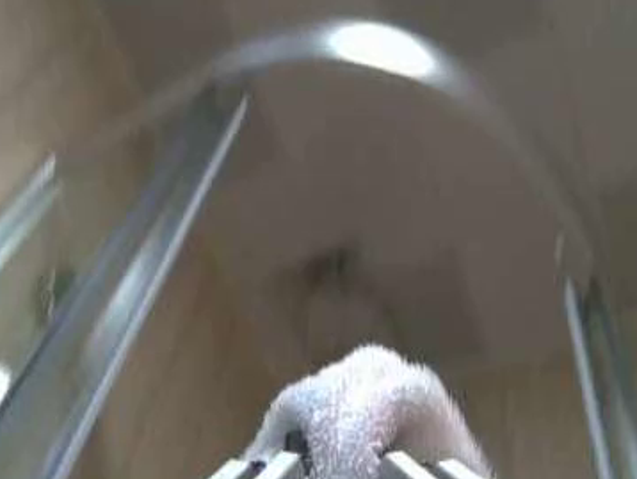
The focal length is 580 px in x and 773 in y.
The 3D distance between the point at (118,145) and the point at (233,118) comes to 10.5 inches.
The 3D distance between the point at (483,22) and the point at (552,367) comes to 26.1 inches.
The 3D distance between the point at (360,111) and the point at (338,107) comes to 1.8 inches.
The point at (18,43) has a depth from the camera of 42.3 inches.
